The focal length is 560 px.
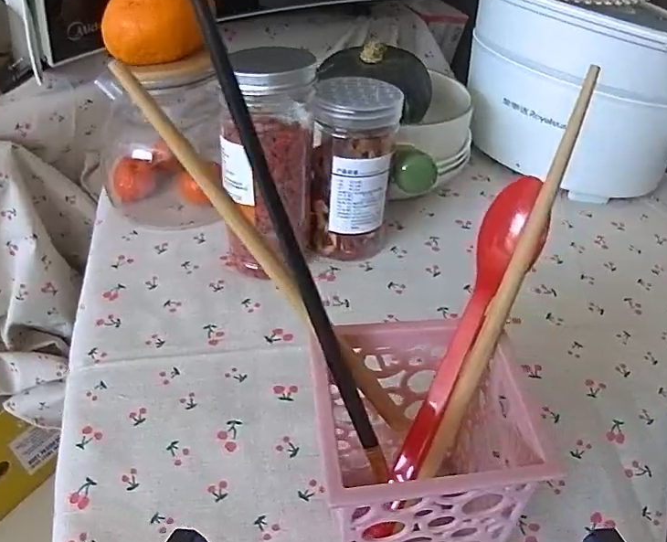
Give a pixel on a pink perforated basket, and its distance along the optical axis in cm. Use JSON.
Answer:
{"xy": [447, 486], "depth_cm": 16.2}

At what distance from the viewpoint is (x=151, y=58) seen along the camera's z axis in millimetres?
370

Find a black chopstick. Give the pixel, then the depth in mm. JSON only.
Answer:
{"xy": [269, 194], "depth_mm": 170}

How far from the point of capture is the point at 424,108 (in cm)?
46.4

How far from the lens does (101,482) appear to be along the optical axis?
0.866 ft

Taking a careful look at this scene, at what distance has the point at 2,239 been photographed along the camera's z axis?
476 millimetres

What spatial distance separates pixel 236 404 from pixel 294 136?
162 millimetres

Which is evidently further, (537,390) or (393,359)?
(537,390)

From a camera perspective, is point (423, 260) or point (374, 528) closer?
point (374, 528)

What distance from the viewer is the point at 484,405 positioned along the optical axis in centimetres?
22.1

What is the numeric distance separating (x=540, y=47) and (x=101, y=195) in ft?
1.34

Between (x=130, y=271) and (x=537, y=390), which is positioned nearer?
(x=537, y=390)

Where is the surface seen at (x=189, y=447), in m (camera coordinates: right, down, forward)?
(-0.079, 0.091, 0.282)

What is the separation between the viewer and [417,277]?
1.301ft

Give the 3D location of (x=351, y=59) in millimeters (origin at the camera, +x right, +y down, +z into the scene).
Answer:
(11, -179, 450)

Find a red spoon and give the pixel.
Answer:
(489, 283)

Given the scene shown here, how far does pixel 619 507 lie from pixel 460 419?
0.440 ft

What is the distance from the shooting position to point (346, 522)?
17.0cm

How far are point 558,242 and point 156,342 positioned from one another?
320 millimetres

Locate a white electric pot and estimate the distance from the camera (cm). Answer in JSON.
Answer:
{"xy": [631, 111], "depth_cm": 41.8}

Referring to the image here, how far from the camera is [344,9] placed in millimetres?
631
